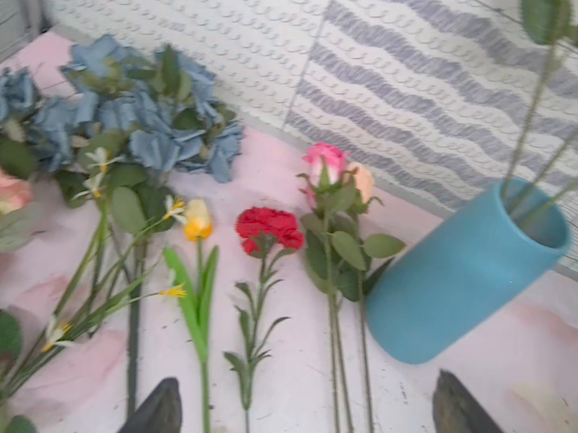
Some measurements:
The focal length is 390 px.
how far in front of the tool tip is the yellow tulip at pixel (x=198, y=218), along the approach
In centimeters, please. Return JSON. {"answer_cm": 29.1}
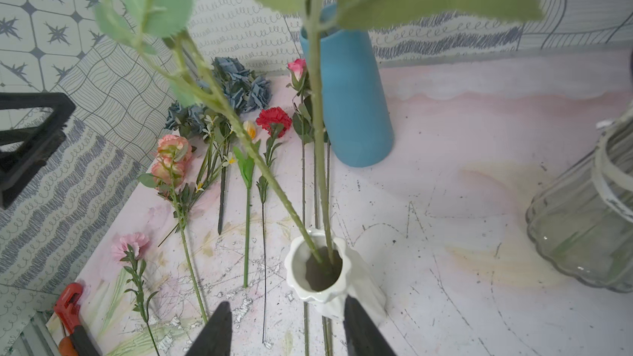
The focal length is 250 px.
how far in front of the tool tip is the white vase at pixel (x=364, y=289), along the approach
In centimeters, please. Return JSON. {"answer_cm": 8.3}
